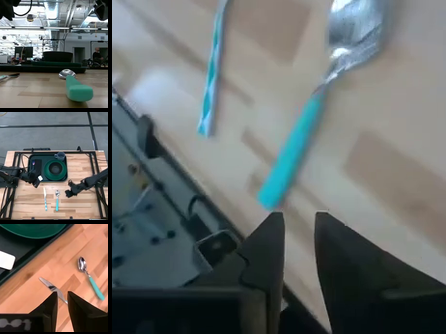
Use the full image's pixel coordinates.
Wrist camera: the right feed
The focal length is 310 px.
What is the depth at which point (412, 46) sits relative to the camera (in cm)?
18.3

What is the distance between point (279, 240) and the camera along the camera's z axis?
8.2 cm

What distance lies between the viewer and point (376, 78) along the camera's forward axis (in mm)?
201

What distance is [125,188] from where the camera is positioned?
266.2 centimetres

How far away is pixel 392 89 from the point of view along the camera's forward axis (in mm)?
197

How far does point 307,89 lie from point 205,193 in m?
0.195

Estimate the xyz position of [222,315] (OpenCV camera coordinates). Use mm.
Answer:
(-7, 17, 36)

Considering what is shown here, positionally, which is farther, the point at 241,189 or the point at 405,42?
the point at 241,189

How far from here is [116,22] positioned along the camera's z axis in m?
0.419

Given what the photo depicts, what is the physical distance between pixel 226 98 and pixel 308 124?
10.8 cm

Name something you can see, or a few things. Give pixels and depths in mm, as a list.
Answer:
- spoon [316, 100]: 223 mm

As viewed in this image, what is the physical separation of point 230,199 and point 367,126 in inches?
7.07

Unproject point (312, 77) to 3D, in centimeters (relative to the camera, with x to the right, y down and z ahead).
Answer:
(2.4, -6.6, 23.3)

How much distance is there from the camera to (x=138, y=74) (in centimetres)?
41.2

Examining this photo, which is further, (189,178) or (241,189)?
(189,178)

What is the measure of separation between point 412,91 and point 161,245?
2.746 m

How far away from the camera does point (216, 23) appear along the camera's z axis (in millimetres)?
278

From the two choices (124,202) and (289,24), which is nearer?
(289,24)
